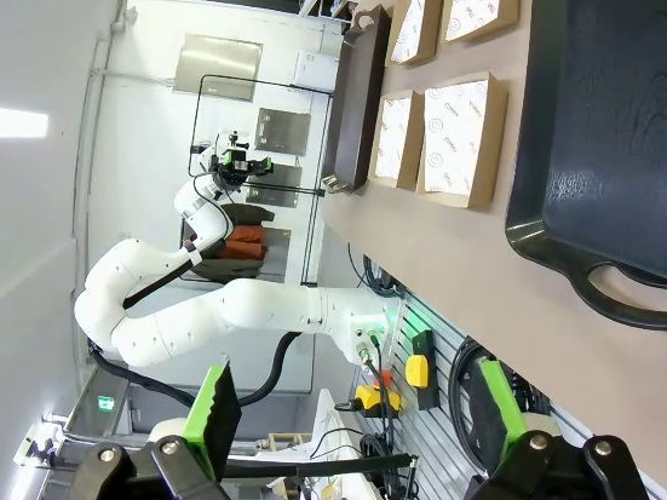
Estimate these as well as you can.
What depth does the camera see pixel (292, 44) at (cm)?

416.7 centimeters

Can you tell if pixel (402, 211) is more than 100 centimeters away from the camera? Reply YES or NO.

NO

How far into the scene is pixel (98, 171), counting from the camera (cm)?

388.8 centimeters

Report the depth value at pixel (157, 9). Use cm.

379.5 centimeters

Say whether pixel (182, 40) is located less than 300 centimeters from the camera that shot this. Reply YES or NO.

NO

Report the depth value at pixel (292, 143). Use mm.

4322 millimeters

